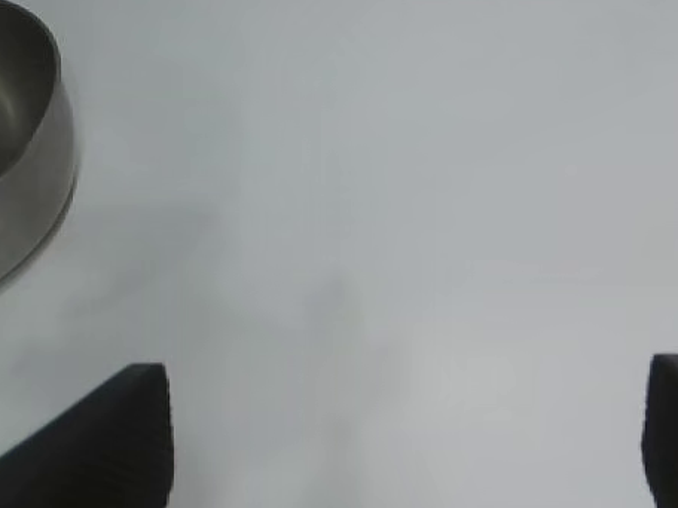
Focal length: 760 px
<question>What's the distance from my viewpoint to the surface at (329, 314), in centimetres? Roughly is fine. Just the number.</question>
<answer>39</answer>
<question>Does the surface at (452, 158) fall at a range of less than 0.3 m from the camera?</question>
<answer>no</answer>
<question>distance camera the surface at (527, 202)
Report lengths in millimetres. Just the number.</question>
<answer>420</answer>
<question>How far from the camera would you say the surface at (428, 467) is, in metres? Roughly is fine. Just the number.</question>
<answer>0.34</answer>
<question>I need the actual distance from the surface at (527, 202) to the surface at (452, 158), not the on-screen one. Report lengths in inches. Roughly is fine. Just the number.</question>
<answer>2</answer>
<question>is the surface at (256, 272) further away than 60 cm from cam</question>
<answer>no</answer>
